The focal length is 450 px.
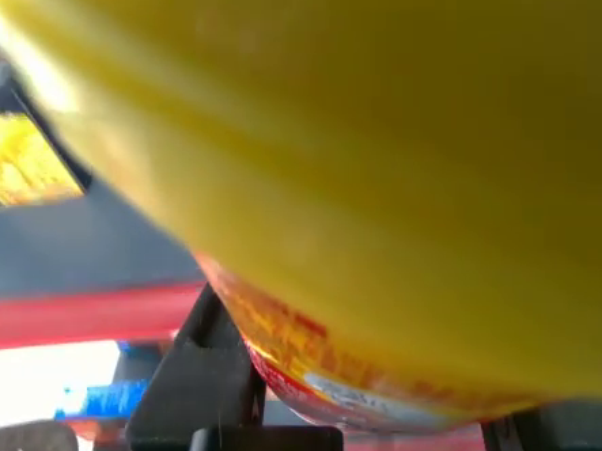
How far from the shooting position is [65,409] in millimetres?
530

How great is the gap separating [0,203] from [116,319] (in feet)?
0.454

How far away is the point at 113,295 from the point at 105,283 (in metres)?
0.010

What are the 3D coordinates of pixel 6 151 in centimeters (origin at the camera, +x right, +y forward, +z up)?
(-19.9, 31.3, 5.0)

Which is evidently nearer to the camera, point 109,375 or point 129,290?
point 129,290

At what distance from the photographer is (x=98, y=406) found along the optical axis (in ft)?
1.729

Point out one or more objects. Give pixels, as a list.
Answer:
- chips can (408, 192)

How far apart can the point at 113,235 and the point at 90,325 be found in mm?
62

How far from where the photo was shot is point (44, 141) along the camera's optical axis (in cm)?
31.0

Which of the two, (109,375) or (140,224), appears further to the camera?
(109,375)

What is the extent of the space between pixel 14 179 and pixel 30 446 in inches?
7.09

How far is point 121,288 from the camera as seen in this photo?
290 mm

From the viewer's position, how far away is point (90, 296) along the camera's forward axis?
11.47 inches

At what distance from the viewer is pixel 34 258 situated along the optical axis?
31.2 cm

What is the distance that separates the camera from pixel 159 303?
0.290 meters

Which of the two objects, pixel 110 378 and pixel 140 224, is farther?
pixel 110 378

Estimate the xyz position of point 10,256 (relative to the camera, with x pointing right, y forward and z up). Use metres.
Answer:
(-0.199, 0.315, -0.021)

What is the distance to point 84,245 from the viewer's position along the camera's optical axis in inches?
12.36
